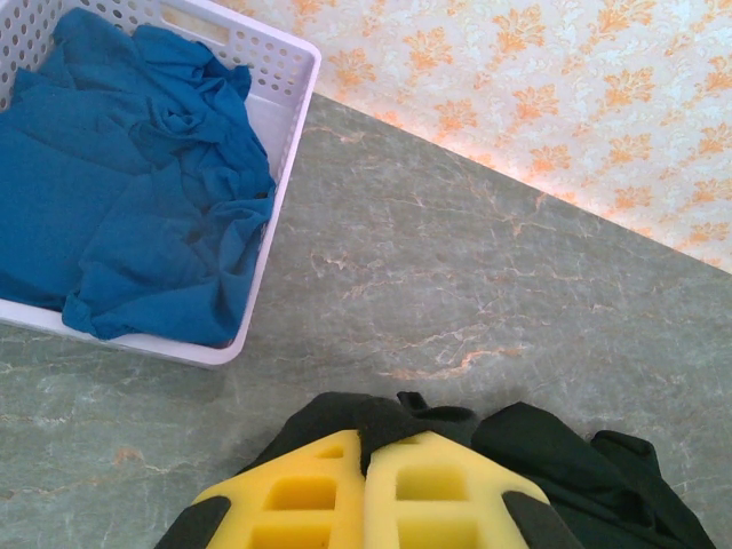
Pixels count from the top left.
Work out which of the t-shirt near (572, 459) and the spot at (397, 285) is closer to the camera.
Of the spot at (397, 285) and the t-shirt near (572, 459), the one nearer the lens is the t-shirt near (572, 459).
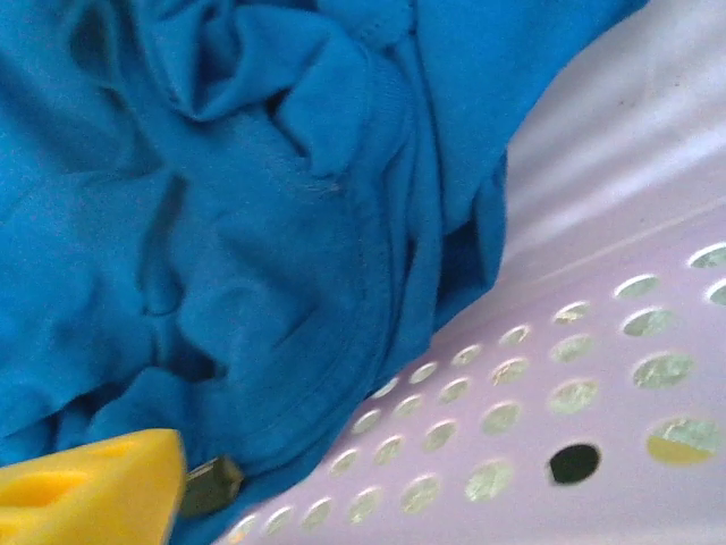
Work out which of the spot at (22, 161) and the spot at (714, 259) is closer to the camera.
Of the spot at (714, 259) and the spot at (22, 161), the one nearer the lens is the spot at (714, 259).
